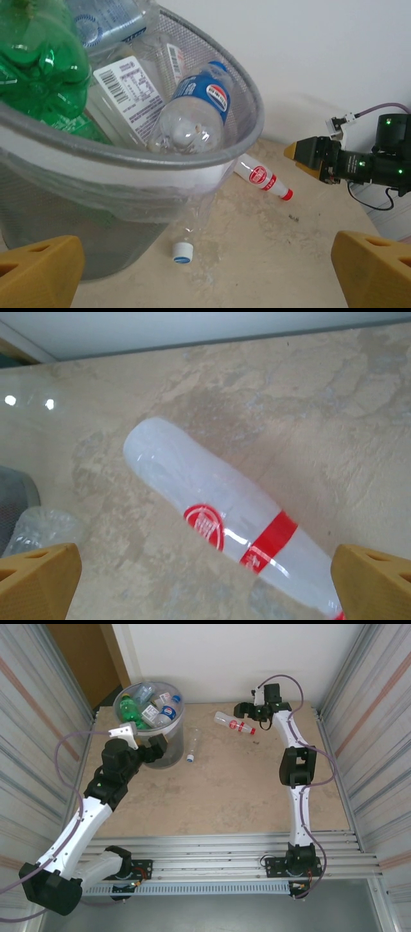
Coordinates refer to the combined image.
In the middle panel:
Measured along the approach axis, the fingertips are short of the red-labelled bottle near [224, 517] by 0.06 meters.
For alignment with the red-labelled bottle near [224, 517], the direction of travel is right.
